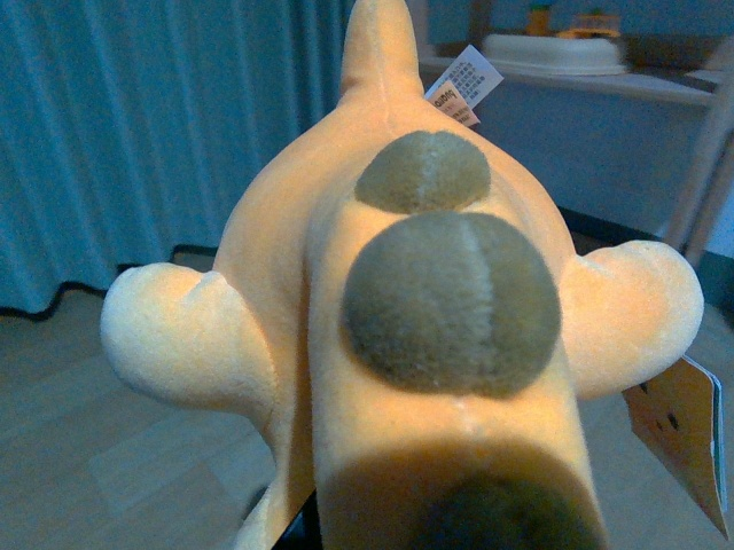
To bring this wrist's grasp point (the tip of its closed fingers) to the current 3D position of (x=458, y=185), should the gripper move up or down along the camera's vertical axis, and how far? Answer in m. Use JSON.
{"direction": "up", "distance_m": 0.036}

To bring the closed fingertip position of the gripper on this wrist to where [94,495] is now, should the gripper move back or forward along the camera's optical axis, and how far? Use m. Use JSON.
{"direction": "forward", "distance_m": 0.558}

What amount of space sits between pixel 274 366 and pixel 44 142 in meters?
1.028

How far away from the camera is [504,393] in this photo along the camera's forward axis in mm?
52

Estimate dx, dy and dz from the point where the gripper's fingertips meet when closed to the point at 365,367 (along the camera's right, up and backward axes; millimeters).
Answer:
(-8, 12, 46)

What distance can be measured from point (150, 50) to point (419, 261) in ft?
3.594

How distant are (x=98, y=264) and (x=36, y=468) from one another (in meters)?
0.498

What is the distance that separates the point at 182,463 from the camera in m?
0.703

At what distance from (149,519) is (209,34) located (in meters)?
0.943

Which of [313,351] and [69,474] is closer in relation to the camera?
[313,351]

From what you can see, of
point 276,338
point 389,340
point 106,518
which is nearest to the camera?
point 389,340

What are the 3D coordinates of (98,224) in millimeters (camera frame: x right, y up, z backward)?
(-617, 129, -1040)

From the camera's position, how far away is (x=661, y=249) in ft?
0.458

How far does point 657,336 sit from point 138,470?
2.505ft

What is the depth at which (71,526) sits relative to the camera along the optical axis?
622 mm

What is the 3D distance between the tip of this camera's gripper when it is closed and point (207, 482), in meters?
0.689

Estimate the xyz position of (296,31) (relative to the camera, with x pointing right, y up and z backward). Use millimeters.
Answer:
(-161, 570, -1039)

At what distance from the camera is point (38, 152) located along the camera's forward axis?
910 millimetres

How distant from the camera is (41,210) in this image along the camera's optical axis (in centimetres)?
97.3

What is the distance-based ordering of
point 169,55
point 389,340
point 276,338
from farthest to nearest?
point 169,55, point 276,338, point 389,340

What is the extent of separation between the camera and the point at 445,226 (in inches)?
2.11

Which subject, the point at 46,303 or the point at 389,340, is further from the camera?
the point at 46,303

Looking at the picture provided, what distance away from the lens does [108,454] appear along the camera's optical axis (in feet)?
2.339

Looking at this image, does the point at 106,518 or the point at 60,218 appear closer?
the point at 106,518

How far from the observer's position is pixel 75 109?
3.043 feet

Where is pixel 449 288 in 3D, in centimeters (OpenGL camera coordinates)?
(0.9, -0.1, -5.0)

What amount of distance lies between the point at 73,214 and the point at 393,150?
44.20 inches
